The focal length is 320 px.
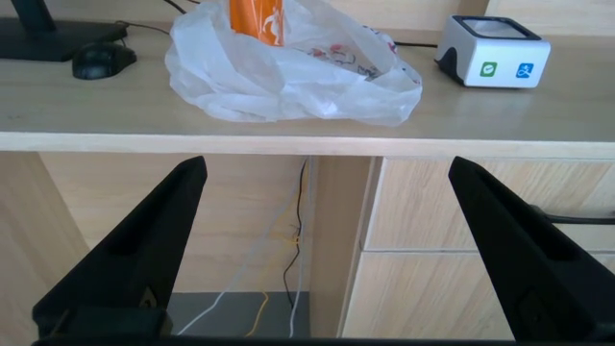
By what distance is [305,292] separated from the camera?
42.39 inches

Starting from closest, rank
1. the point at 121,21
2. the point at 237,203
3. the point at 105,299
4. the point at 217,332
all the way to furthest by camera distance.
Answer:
the point at 105,299 < the point at 121,21 < the point at 237,203 < the point at 217,332

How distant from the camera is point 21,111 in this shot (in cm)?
28.0

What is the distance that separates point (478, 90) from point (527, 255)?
0.34 meters

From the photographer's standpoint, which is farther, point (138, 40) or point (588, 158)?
point (138, 40)

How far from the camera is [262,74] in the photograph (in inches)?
9.83

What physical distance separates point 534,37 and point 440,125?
0.19 meters

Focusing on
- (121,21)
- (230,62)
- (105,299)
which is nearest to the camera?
(105,299)

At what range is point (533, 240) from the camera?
0.09 m

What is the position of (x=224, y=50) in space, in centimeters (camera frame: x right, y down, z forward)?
(-7.4, -11.5, 28.0)

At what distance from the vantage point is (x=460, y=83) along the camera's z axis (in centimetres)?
37.5

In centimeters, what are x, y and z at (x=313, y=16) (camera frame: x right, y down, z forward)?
(1.2, -24.9, 47.7)

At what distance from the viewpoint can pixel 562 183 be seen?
1.063 feet

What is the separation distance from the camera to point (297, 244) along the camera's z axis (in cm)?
95.9

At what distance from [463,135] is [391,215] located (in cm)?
10.5

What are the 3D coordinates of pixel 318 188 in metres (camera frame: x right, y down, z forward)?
(0.029, 0.028, 0.729)

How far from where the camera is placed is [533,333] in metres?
0.08

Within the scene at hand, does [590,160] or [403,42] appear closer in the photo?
[590,160]

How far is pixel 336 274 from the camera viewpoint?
1.582 feet

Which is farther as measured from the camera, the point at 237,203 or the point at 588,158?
the point at 237,203

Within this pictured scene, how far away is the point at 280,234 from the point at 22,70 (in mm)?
693

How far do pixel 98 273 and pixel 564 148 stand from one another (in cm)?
38.0

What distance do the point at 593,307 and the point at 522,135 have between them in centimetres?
28.0
